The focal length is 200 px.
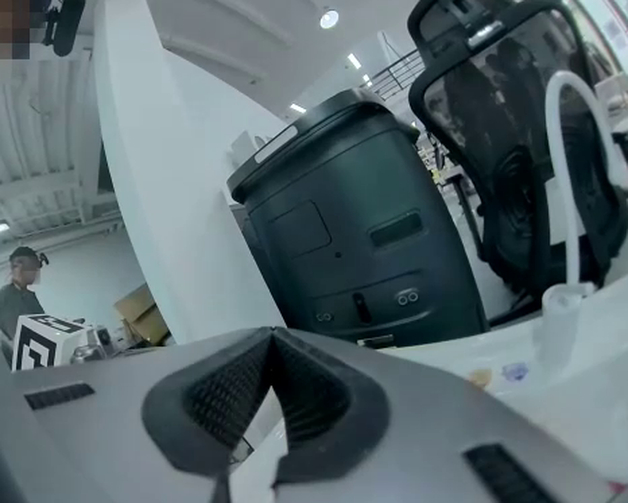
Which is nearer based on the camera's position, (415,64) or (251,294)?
(251,294)

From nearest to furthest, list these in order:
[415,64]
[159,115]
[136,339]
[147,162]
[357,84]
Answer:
[147,162], [159,115], [136,339], [415,64], [357,84]

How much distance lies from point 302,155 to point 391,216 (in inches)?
9.92

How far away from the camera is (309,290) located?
57.4 cm

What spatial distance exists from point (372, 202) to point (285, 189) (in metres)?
0.221

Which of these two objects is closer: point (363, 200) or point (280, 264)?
point (363, 200)

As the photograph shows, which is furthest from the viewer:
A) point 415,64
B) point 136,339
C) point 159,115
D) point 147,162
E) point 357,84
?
point 357,84

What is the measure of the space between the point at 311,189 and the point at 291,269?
0.748 ft

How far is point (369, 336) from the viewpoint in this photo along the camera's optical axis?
21.25 inches

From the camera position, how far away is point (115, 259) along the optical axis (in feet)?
8.607

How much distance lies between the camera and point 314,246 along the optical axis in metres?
0.526

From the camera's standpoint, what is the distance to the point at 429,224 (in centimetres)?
43.4

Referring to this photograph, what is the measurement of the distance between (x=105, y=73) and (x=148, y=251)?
595mm

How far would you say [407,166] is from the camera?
423 mm

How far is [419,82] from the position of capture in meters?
0.403

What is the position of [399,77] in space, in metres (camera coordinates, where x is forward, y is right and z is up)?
(3.768, 2.199, 3.917)

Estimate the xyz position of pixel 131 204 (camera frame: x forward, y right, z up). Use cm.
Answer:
(35.0, -42.2, 10.5)

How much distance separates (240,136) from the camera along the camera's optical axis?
1714 millimetres

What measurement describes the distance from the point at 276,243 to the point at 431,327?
1.502ft

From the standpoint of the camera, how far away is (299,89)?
14.693 feet

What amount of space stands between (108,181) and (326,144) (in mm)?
2816

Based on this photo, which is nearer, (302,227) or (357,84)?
(302,227)

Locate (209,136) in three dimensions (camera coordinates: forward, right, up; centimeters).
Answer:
(168.9, -102.4, 116.6)
